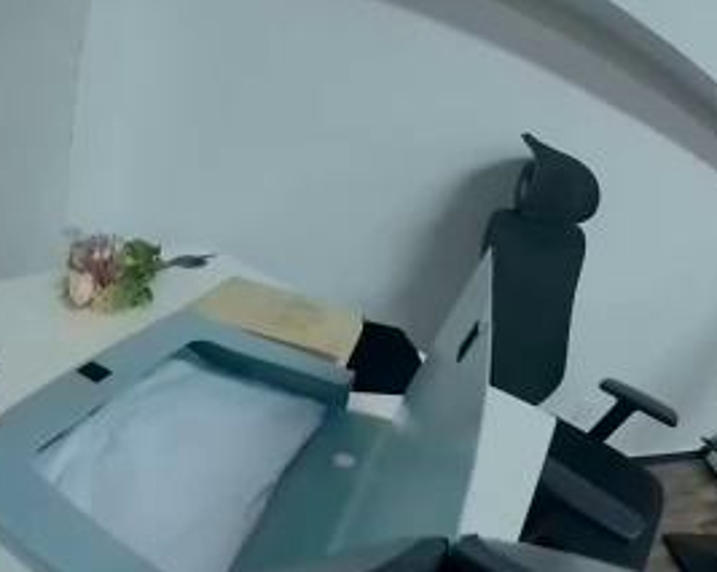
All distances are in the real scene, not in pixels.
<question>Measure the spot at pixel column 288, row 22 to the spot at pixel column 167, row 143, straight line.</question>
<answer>Straight line: 342 mm.</answer>
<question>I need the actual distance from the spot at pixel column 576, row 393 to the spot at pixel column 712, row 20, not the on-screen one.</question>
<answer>Just about 1273 mm.</answer>
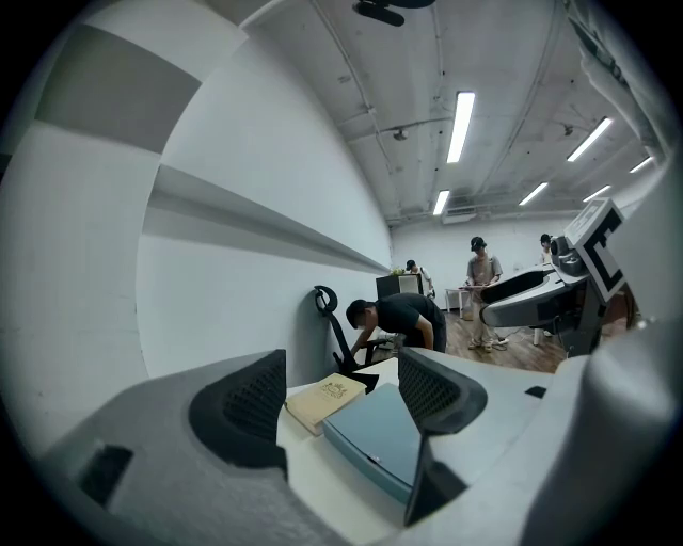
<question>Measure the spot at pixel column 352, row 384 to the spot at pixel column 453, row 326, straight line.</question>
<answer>Straight line: 3887 mm.</answer>
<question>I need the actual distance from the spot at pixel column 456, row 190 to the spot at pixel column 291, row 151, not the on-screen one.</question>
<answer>Just about 4922 mm.</answer>
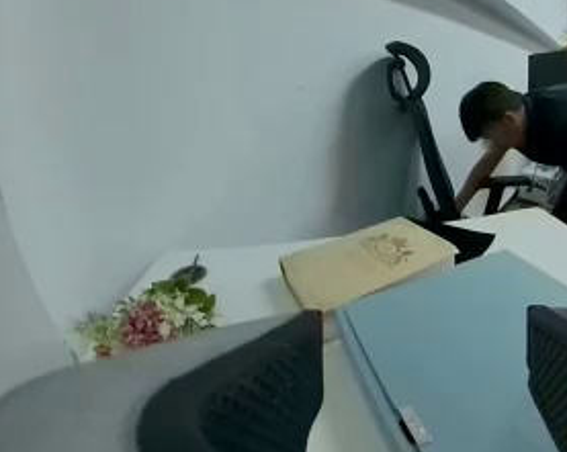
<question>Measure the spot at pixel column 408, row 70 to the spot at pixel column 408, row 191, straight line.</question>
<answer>Straight line: 495 mm.</answer>
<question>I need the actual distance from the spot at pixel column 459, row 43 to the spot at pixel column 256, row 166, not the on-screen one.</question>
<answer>Just about 1176 mm.</answer>
